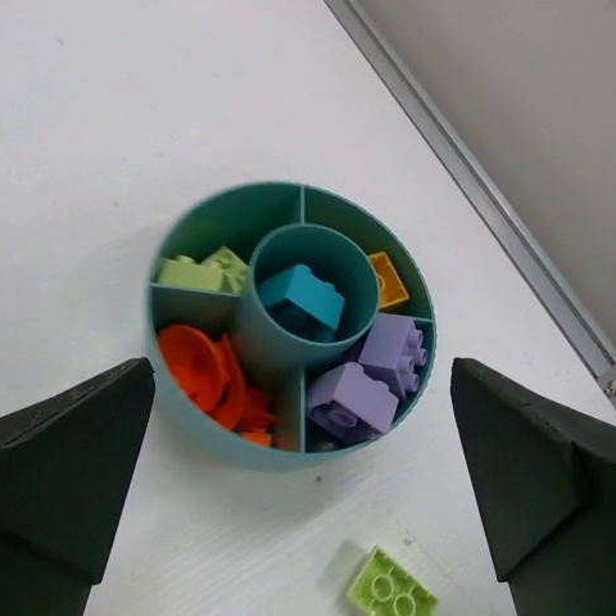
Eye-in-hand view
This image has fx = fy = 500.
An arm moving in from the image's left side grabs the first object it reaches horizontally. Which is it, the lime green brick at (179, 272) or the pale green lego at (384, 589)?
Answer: The lime green brick
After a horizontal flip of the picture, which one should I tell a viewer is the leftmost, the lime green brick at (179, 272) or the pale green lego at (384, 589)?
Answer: The pale green lego
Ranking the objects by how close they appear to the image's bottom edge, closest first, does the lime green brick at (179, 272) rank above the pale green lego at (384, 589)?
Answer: No
